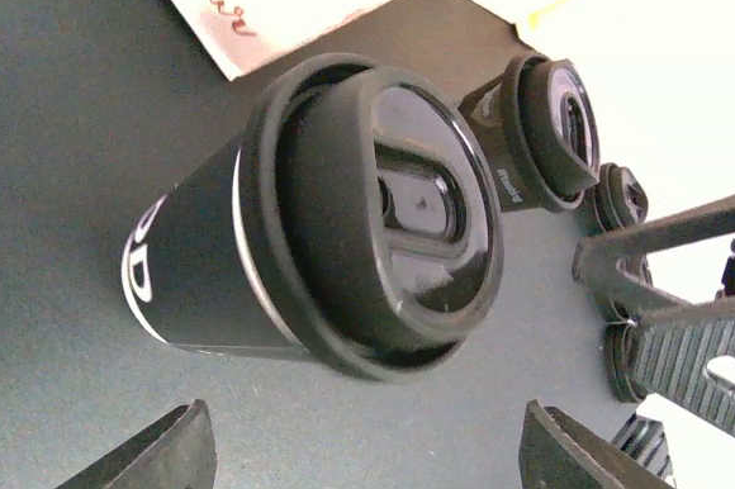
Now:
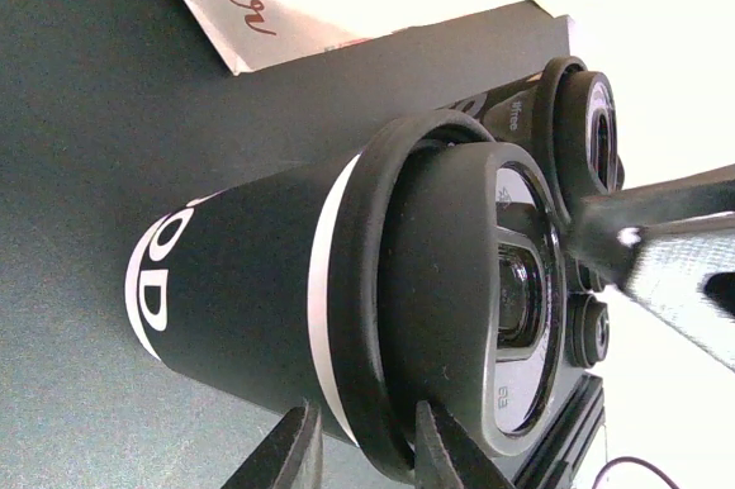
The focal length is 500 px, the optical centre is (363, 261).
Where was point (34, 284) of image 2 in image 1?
[51, 224]
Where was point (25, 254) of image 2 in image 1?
[45, 198]
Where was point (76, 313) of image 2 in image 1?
[85, 253]
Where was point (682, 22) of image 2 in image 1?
[683, 55]
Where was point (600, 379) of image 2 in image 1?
[659, 423]
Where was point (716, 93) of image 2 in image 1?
[730, 115]
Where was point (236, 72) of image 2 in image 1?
[231, 78]
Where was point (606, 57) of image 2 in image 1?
[615, 97]
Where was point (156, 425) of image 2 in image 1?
[154, 365]
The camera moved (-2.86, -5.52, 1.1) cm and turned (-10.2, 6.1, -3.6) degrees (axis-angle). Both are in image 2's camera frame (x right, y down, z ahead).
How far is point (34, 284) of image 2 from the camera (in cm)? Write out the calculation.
Match in image 1: (51, 224)
Lens distortion: small
Corrected for the turn = (51, 224) rotated by (10.2, -6.1, 3.6) degrees = (-35, 102)
Disparity in y = 102 - 284 = -182 px
Pixels from centre = 102 - 261 = -159 px
Depth = (focal length * move down - pixels from centre * move ahead) / disparity = (500 * (-5.52) - (-159) * 1.1) / (-182) = (-2760 - (-174.9)) / (-182) = -2585.1 / (-182) = 14.2 cm
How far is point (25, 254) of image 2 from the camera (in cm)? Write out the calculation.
Match in image 1: (45, 198)
Lens distortion: small
Corrected for the turn = (45, 198) rotated by (10.2, -6.1, 3.6) degrees = (-45, 71)
Disparity in y = 71 - 254 = -183 px
Pixels from centre = 71 - 261 = -190 px
Depth = (focal length * move down - pixels from centre * move ahead) / disparity = (500 * (-5.52) - (-190) * 1.1) / (-183) = (-2760 - (-209)) / (-183) = -2551 / (-183) = 13.9 cm
